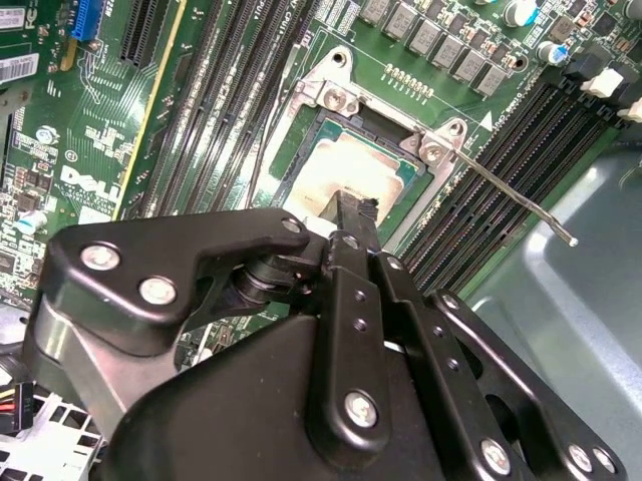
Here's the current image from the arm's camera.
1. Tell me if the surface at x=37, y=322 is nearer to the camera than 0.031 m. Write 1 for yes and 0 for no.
0
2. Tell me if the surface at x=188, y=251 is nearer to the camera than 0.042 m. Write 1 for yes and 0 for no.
0
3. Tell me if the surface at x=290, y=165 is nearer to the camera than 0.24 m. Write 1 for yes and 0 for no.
1
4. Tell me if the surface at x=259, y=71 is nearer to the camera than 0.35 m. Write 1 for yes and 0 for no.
1
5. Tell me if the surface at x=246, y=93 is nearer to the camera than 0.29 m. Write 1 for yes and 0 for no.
1
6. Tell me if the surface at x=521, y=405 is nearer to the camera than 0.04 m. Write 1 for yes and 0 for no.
0
